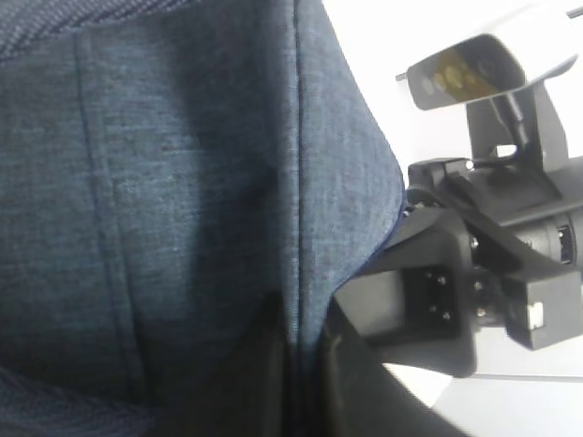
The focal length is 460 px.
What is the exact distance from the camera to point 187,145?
12.5 cm

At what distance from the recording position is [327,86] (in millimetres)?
105

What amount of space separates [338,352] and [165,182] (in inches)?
2.55

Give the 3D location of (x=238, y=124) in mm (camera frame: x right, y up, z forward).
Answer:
(-14, 25, 122)

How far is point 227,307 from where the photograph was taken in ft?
0.40

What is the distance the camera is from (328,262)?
0.10 m

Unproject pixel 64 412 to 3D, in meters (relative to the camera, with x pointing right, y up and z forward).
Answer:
(-0.052, -0.044, 0.107)

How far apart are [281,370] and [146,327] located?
4.9 cm

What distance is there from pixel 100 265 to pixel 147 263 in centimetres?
1.1

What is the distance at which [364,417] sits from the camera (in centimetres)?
6.9

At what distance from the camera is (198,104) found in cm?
12.5

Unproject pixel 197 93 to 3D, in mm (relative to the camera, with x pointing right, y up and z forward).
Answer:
(-26, 34, 125)

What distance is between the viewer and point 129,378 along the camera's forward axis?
119 millimetres

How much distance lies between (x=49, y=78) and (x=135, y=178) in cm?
3.3

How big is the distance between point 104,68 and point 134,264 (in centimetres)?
5.2

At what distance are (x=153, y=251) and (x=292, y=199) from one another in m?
0.04

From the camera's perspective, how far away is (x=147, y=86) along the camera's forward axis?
0.12m

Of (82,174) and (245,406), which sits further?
(82,174)

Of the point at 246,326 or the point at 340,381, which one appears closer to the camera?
the point at 340,381

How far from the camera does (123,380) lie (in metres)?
0.12

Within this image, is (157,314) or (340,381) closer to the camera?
(340,381)
